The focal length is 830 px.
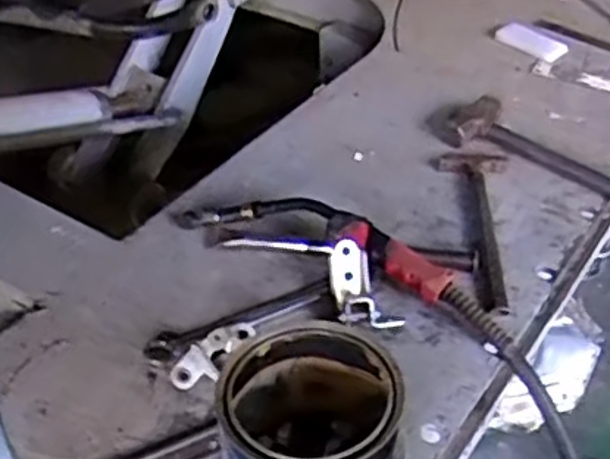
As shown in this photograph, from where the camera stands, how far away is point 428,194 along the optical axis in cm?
114.9

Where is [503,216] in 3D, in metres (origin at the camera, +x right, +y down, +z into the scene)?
(0.268, -0.017, 1.108)

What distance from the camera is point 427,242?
1.083m

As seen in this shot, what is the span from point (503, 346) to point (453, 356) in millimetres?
58

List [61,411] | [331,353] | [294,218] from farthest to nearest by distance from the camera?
[294,218] → [61,411] → [331,353]

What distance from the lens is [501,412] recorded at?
138.1 cm

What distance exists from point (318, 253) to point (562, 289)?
14.87 inches

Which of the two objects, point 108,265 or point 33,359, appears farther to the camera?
point 108,265

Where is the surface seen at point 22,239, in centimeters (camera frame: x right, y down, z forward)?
(-36.1, 1.3, 109.2)

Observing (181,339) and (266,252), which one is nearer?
(181,339)

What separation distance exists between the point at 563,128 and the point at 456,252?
358 mm

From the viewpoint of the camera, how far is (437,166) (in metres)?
1.192

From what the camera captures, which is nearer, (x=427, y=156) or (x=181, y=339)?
(x=181, y=339)

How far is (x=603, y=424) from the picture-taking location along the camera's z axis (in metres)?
1.446

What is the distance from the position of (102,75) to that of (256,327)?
0.958m

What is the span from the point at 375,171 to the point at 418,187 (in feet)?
0.229

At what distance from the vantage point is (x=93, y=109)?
5.242 feet

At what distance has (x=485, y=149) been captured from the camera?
1194 millimetres

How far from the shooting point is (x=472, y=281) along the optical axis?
0.983 m

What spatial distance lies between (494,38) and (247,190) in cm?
59.3

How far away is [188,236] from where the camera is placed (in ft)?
3.545

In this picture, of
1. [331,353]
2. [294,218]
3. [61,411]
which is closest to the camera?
[331,353]

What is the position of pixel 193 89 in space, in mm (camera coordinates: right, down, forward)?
(-225, -284, 1709)
